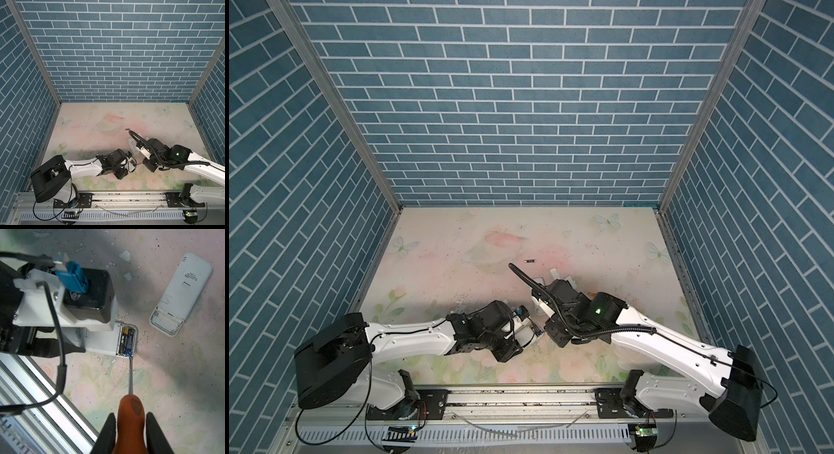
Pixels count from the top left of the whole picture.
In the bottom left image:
| distance camera to the spot at pixel [42, 429] | 9.8 inches. |
| far object the spot at pixel [93, 346] vs the spot at pixel [112, 325] | The spot at pixel [93, 346]. |
| closest to lens, the spot at pixel [163, 398] or the spot at pixel [50, 408] | The spot at pixel [163, 398]. |
| range to the spot at pixel [116, 334] | 8.7 inches. |
| the spot at pixel [169, 280] to the spot at pixel [112, 325] dist | 6.6 inches. |
| distance from camera to the spot at pixel [169, 280] | 8.7 inches. |
